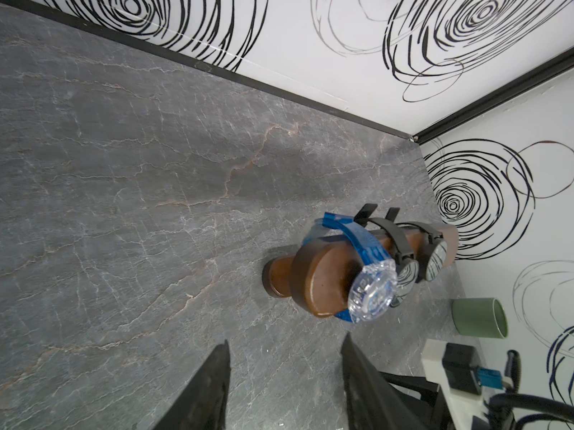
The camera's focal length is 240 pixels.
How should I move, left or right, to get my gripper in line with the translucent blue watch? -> Right
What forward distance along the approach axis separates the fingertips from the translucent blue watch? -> 52 millimeters
